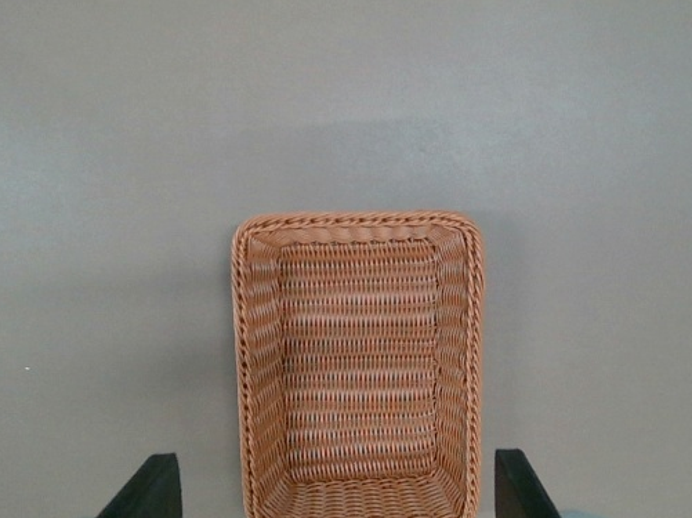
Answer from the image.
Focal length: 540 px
Q1. How much reach is still needed along the approach axis to get level with the basket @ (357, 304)? Measure in cm. Digits only.
A1. 41.9

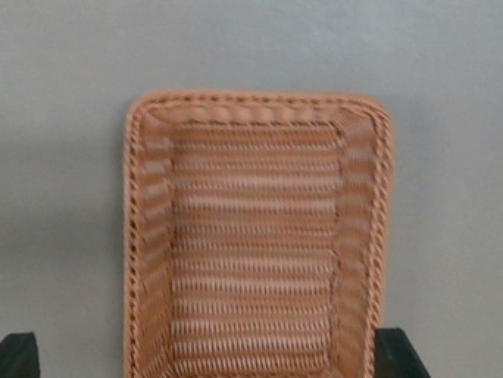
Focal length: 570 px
Q2. How much reach is still needed along the approach axis to get level with the basket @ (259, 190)? Measure in cm. Digits only.
A2. 41.7

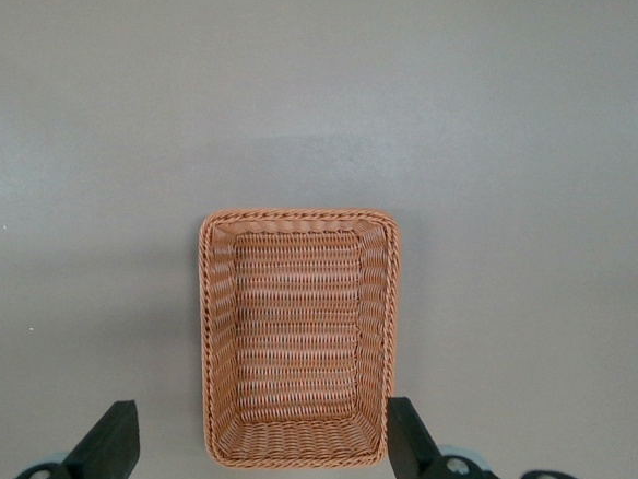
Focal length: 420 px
Q3. How much reach is still needed along the approach axis to get level with the basket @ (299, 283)? Measure in cm. Digits only.
A3. 41.6

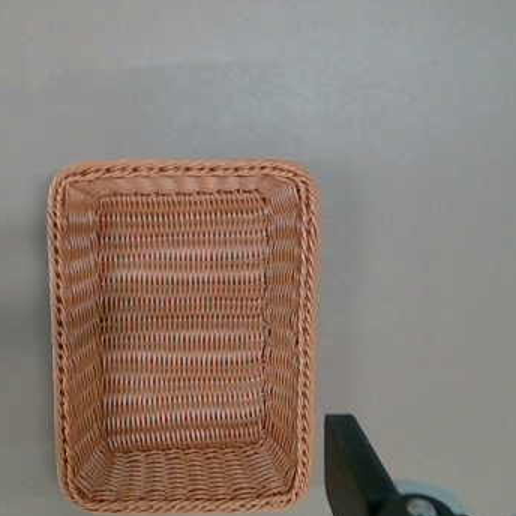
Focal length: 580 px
Q4. How much reach is still needed along the approach axis to get level with the basket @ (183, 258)? Measure in cm. Digits only.
A4. 42.5

